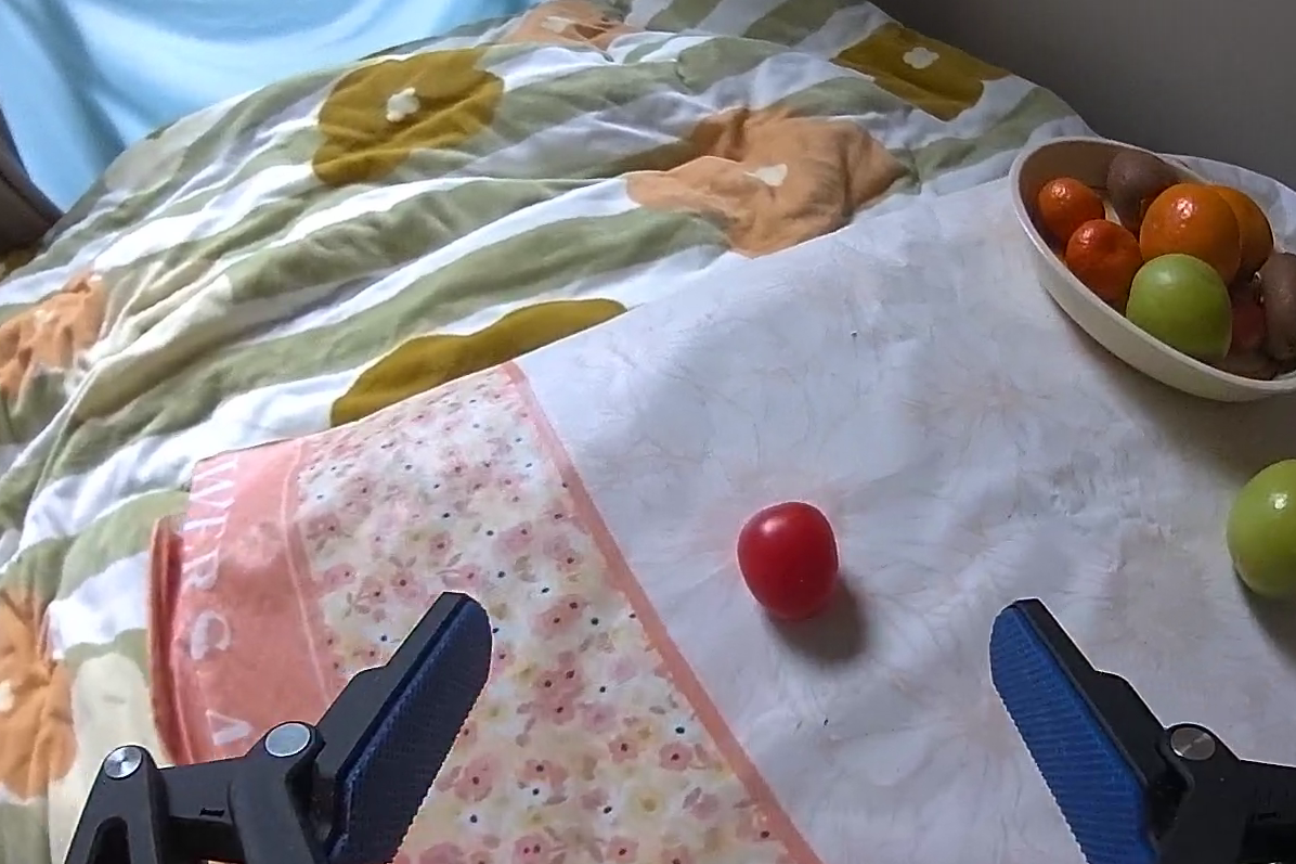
**Could the gripper sweep through the whole right half of the photo and hit the loose green apple?**
yes

**When the red cherry tomato near (788, 557) is pulled away from the loose green apple, which side of the red cherry tomato near (788, 557) goes last, left or right?**
right

**Which half of the picture would contain the part of the white cloth near (964, 463), left or right, after a flip that keeps the left and right edges where they are?**
right

